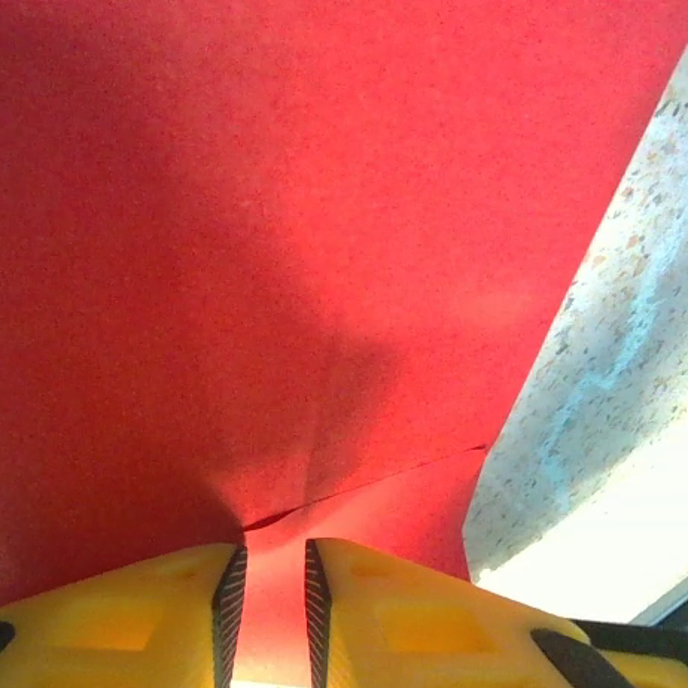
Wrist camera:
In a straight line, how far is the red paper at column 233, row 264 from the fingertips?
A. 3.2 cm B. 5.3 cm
B
